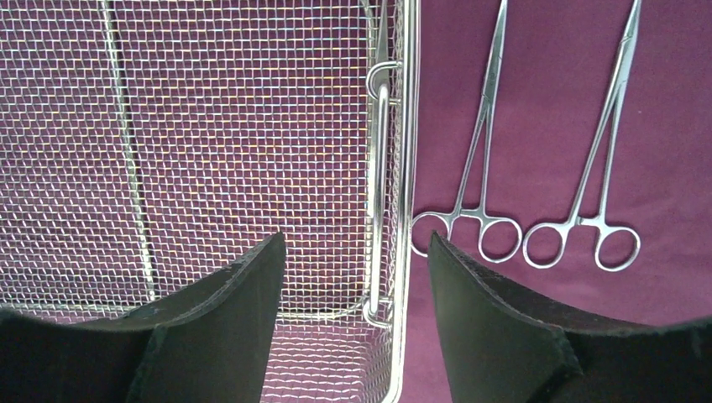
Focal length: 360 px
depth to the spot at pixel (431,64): 0.20 meters
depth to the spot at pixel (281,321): 0.26 meters
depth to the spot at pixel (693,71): 0.20 meters
